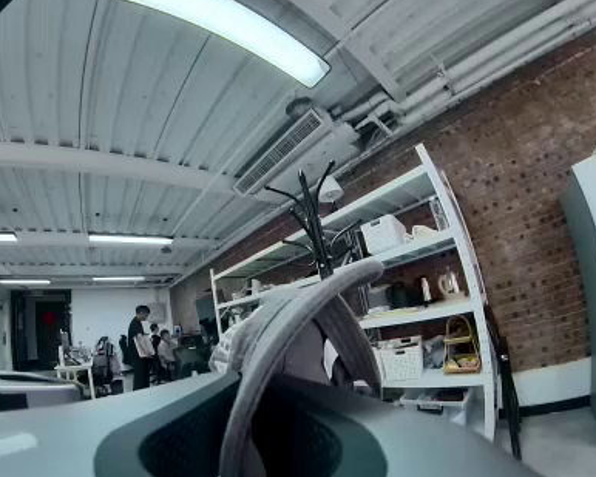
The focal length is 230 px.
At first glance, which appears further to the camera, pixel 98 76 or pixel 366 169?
pixel 366 169

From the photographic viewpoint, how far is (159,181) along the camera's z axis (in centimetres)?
197.1

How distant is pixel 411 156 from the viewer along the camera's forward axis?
195.4 centimetres

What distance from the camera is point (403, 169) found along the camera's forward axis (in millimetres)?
1996

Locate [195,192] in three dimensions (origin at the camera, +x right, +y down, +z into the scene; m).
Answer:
(-1.229, -0.588, 2.638)

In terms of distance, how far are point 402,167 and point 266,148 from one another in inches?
50.21

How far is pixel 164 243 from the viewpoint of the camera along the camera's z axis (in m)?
2.900

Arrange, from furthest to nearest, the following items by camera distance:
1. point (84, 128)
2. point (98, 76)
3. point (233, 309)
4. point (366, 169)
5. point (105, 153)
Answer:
1. point (233, 309)
2. point (366, 169)
3. point (105, 153)
4. point (84, 128)
5. point (98, 76)

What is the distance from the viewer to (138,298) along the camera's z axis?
421.4 centimetres

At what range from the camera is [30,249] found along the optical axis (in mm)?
2373

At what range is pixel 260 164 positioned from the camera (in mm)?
2169

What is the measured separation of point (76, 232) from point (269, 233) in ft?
9.695

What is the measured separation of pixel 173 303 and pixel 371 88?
5.248 meters

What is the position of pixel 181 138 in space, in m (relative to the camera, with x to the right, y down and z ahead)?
(-0.983, -0.909, 1.806)

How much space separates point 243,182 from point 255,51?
1.443 metres

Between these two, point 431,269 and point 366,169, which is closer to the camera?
point 431,269

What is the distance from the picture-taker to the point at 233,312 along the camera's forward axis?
9.203 feet

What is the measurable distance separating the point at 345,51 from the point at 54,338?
23.870 ft

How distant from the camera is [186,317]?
443.3 centimetres

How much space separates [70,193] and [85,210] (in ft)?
1.367

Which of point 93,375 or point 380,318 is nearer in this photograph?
point 380,318

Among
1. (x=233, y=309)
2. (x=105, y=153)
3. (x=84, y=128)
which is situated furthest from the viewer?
(x=233, y=309)

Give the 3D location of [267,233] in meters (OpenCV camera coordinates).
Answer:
(-0.411, -0.067, 3.212)
